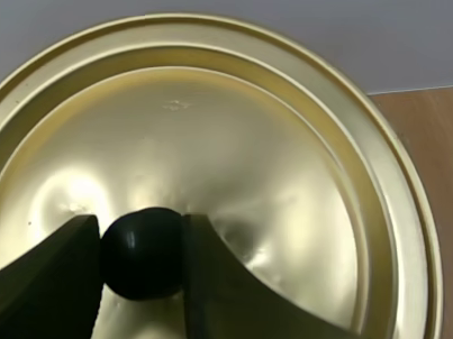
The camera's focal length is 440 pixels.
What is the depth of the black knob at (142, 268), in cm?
12.1
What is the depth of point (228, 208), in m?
0.142
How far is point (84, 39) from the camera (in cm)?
15.3
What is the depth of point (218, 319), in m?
0.062
